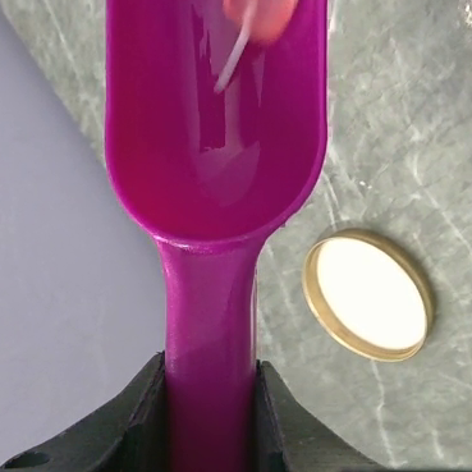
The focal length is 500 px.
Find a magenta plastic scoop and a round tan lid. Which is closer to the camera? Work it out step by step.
Magenta plastic scoop: at (211, 168), depth ≈ 12.0 cm
Round tan lid: at (369, 293), depth ≈ 29.7 cm
Compare the depths: 12.0 < 29.7
Closer to the camera: magenta plastic scoop
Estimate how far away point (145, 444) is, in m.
0.09
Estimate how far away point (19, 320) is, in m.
0.45
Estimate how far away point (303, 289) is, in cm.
34.6
